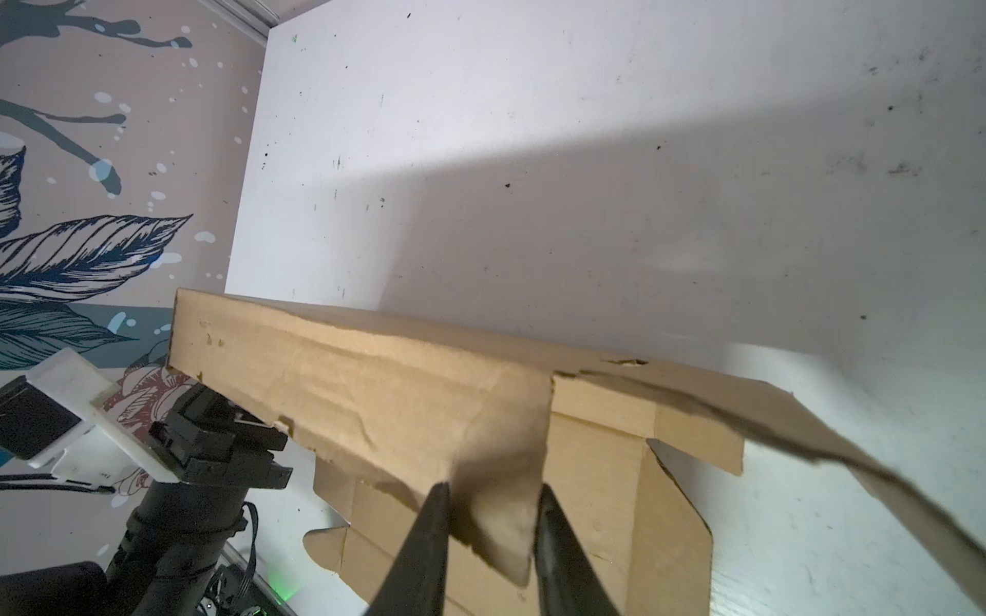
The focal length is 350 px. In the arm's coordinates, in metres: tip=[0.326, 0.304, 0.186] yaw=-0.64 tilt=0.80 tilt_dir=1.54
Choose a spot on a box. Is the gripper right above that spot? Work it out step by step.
Box: at (419, 403)
Where the gripper would land: (487, 500)
Offset right in the picture ≈ -0.017 m
Offset up in the picture ≈ 0.024 m
Picture right, in the arm's axes = (cos(yaw), sin(yaw)) = (cos(-0.64), sin(-0.64)) = (0.802, -0.597)
Picture up, in the arm's axes = (-sin(yaw), cos(yaw)) = (0.597, 0.802)
Move = offset right × picture right + offset up × picture up = -0.017 × (0.802, -0.597) + 0.024 × (0.597, 0.802) = (0.001, 0.029) m
Target = tip + move = (0.326, 0.304) + (0.001, 0.029) = (0.327, 0.333) m
Length of the move = √(0.001² + 0.029²) = 0.029 m
Lined up (within 0.02 m)? 0.029 ≥ 0.02, so no
